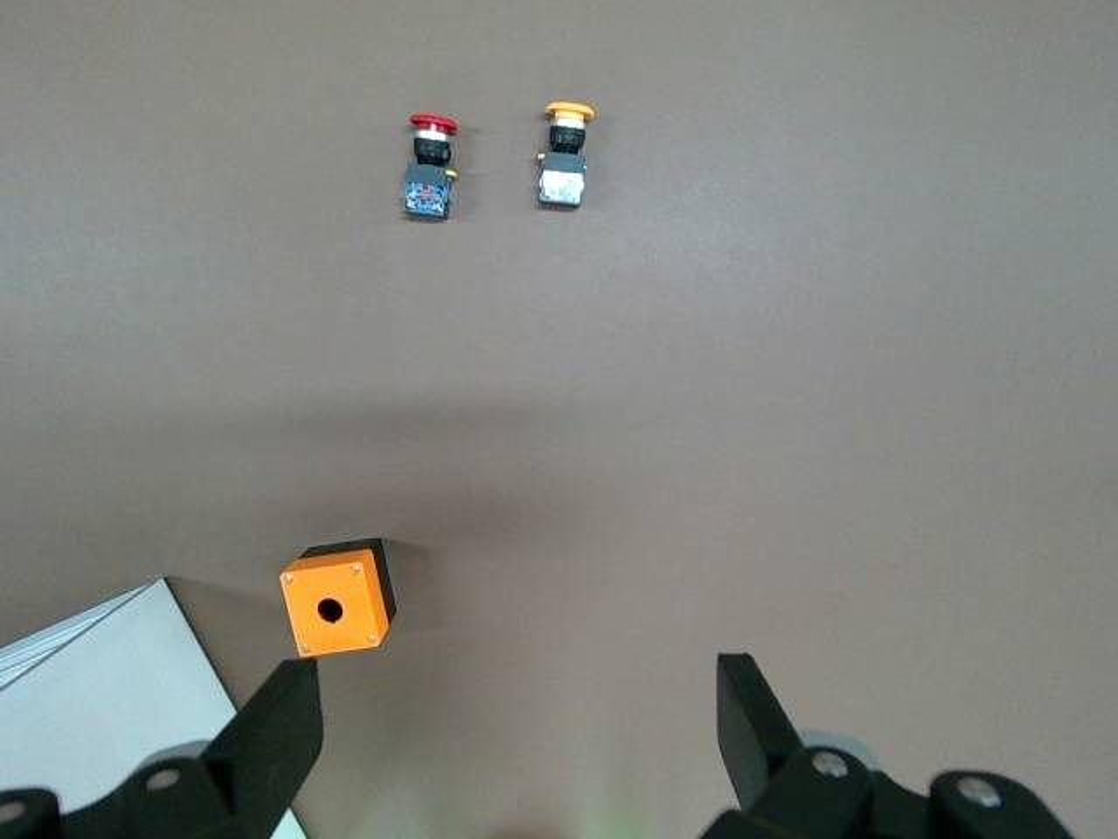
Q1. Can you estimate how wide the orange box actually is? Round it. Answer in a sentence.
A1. It measures about 8 cm.

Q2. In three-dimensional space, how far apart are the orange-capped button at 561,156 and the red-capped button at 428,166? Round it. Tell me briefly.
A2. Roughly 11 cm in a straight line.

